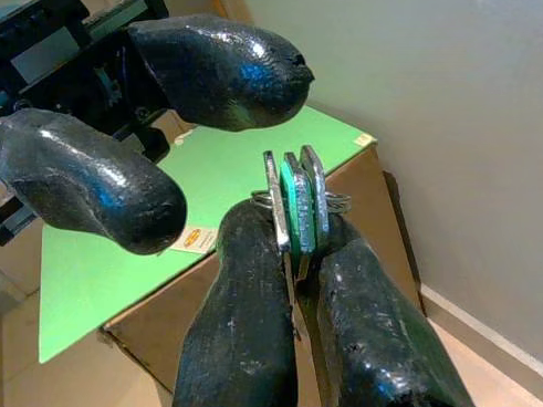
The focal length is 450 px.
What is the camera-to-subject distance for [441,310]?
0.936 m

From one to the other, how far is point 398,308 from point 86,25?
12.4 centimetres

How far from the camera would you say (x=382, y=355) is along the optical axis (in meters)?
0.060

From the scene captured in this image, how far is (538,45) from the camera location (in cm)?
44.5

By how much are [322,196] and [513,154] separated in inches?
21.86

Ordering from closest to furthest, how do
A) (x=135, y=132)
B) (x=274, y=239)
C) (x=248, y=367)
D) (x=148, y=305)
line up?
(x=248, y=367)
(x=274, y=239)
(x=135, y=132)
(x=148, y=305)

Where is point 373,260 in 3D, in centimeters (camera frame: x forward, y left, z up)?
(7.8, -1.8, -1.0)

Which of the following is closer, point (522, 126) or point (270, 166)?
point (270, 166)

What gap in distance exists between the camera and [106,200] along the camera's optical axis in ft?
0.265

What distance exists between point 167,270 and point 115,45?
59.8cm

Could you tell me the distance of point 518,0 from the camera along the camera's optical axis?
0.435 meters

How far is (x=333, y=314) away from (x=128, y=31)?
109 mm

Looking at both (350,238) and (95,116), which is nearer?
(350,238)

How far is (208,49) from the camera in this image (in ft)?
0.367

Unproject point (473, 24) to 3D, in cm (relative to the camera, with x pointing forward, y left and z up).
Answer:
(49.3, -22.3, 19.7)

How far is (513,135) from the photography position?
53.7 centimetres

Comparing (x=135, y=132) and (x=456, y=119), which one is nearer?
(x=135, y=132)

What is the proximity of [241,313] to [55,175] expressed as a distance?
2.17 inches

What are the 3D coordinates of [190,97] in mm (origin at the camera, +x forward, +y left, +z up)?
(129, 24, 31)

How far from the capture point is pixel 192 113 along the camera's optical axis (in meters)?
0.134

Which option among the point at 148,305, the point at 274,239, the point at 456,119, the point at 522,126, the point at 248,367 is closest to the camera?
the point at 248,367

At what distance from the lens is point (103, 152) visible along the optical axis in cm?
8.6

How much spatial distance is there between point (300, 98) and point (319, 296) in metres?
0.046
